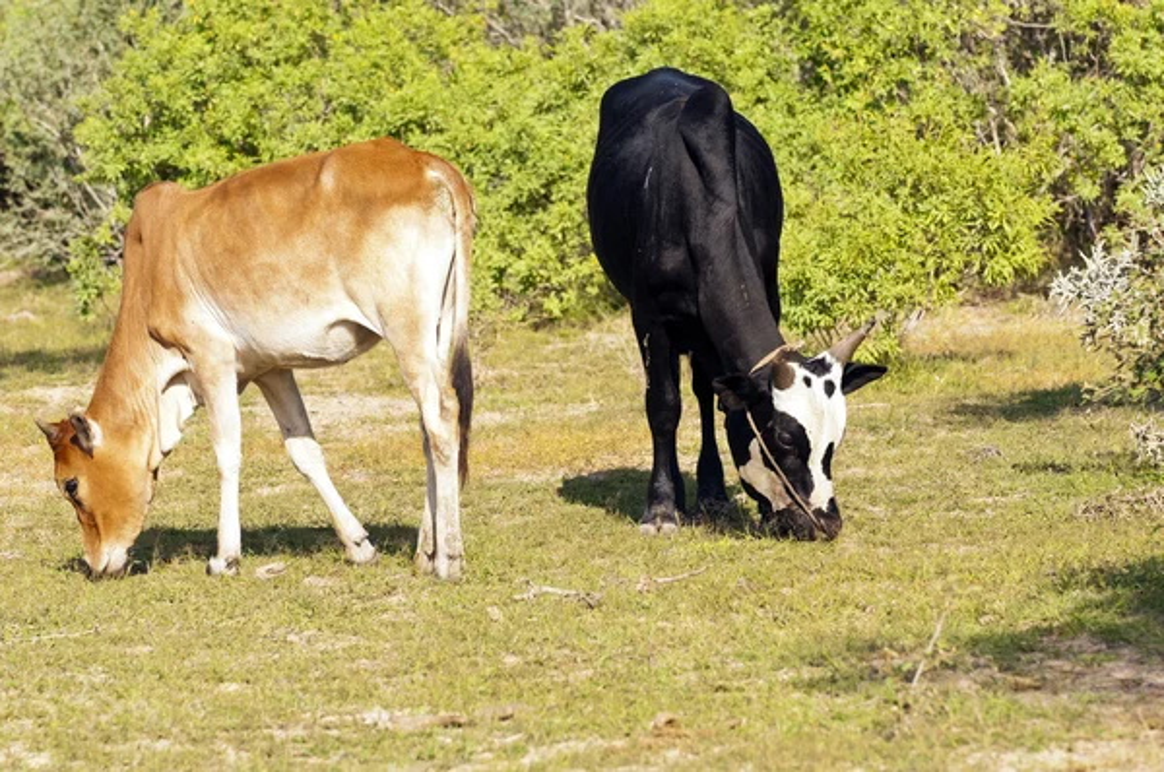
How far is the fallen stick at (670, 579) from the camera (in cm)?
1782.8
